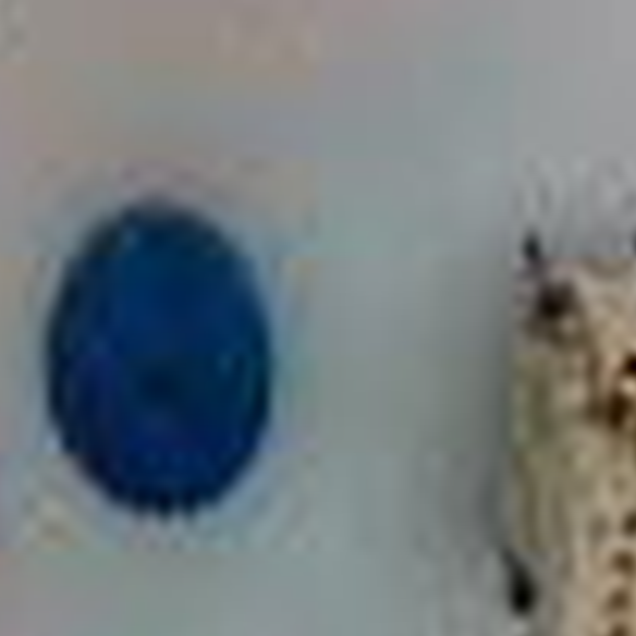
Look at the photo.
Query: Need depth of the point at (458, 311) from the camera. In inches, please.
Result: About 11.9in
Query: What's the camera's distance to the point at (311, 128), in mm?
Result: About 290mm
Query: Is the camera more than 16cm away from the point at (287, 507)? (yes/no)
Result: Yes
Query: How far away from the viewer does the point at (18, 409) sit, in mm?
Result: About 313mm
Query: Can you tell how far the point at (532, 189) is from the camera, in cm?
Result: About 29.3cm
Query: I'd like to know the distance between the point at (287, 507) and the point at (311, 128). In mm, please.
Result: About 132mm
